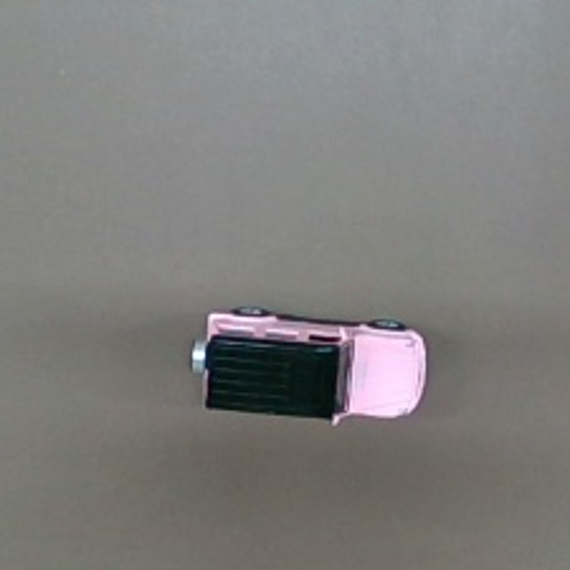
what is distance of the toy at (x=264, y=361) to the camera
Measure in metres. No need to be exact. 0.53
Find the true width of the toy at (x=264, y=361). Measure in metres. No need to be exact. 0.05
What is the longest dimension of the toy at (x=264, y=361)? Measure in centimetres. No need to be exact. 13
